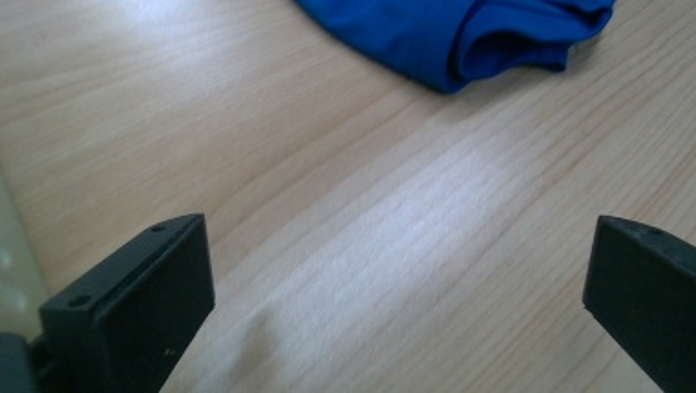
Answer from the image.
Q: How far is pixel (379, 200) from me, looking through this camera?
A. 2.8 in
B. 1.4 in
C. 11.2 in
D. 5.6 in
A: D
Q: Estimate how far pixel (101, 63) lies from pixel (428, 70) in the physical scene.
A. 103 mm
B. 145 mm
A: B
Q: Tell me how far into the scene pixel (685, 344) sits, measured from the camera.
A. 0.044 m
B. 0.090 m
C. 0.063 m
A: C
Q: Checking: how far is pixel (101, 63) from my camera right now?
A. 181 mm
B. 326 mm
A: A
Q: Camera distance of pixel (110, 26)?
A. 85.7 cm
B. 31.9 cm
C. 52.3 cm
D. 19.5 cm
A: D
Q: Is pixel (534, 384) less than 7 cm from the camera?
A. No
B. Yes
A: A
